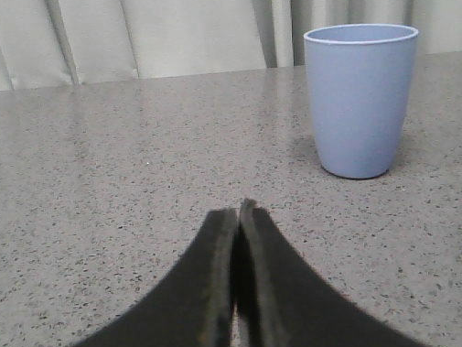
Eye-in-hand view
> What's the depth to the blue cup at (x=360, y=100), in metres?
0.303 m.
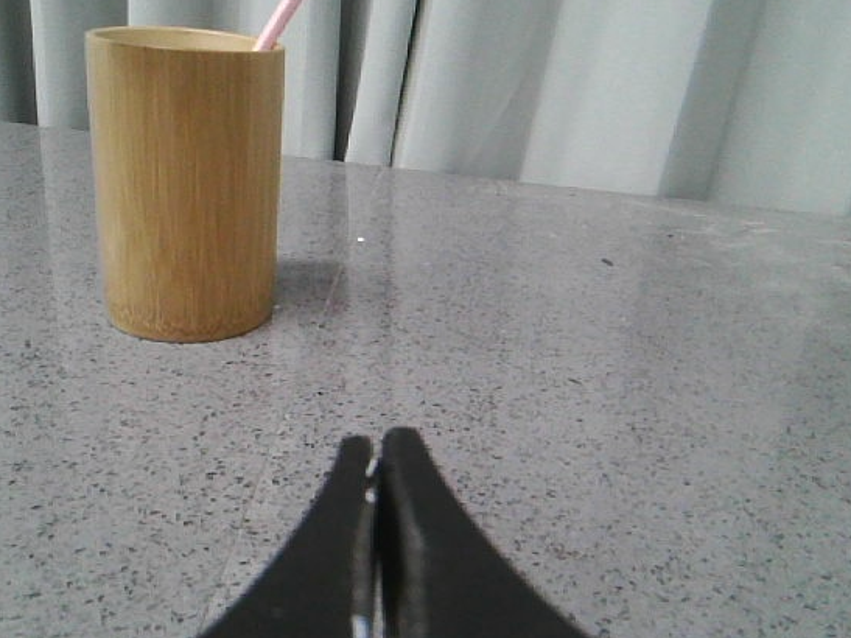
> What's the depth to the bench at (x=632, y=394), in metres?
0.338 m.
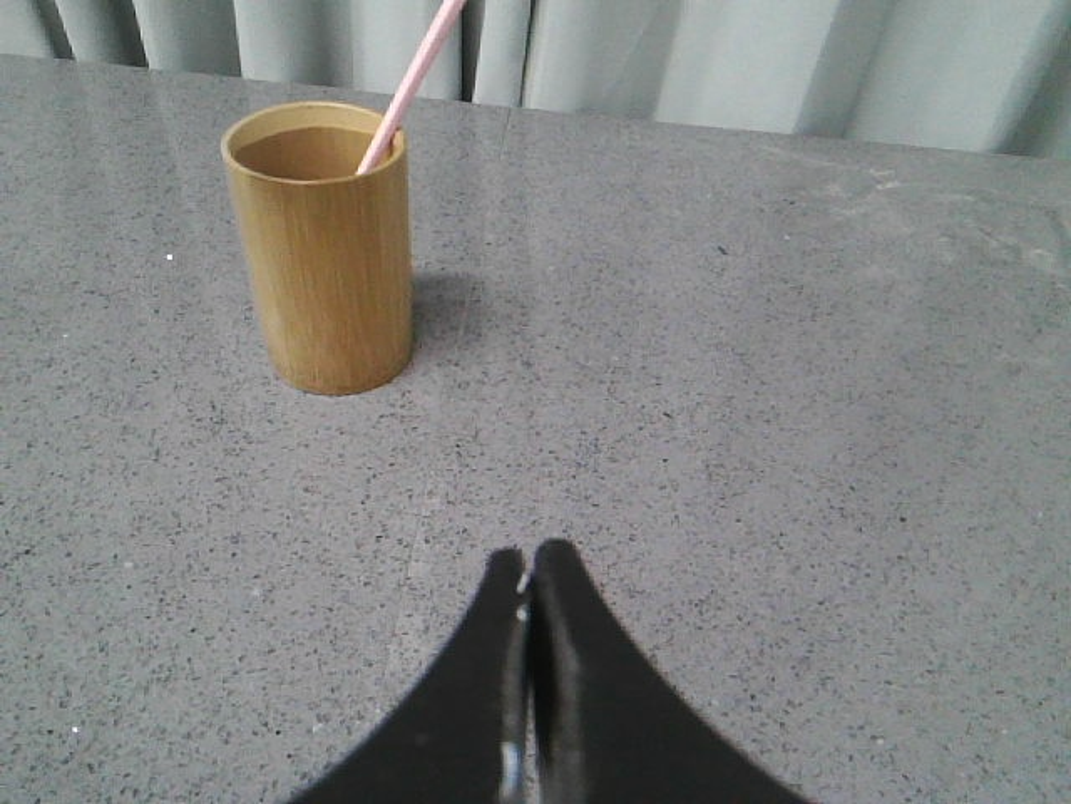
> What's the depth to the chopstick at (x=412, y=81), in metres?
0.385 m.
